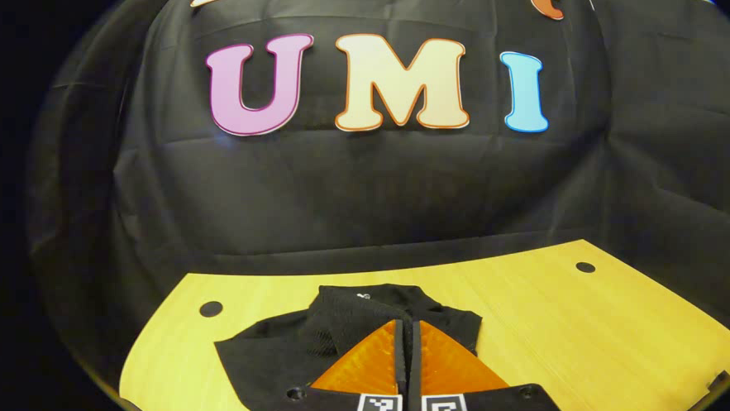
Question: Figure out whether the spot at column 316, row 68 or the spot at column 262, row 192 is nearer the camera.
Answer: the spot at column 316, row 68

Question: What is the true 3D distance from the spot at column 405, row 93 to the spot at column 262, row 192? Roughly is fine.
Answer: 0.44 m

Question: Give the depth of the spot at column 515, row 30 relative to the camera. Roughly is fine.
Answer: 0.50 m

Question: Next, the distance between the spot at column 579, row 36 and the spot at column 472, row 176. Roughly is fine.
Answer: 0.71 m

